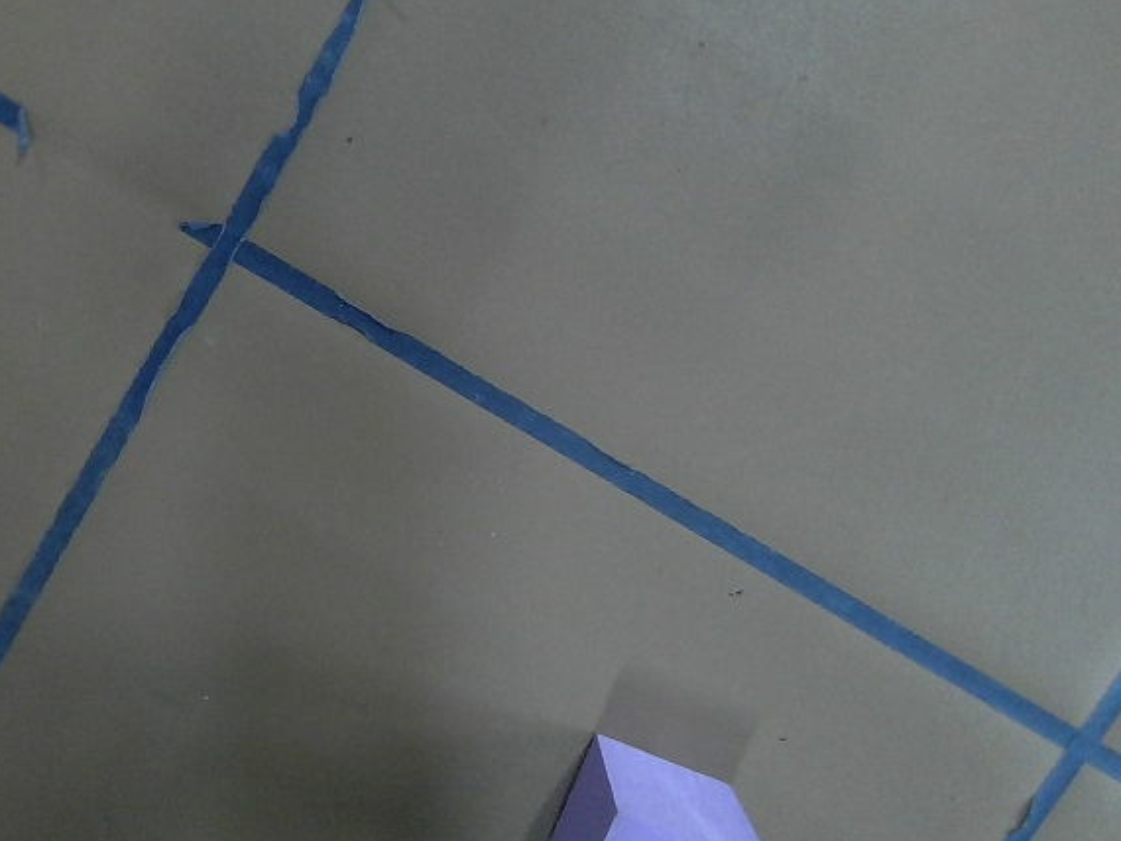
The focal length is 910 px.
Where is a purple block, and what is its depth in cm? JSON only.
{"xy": [646, 824], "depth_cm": 31.0}
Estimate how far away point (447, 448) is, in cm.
35.5
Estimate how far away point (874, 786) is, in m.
0.372
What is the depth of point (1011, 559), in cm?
36.3
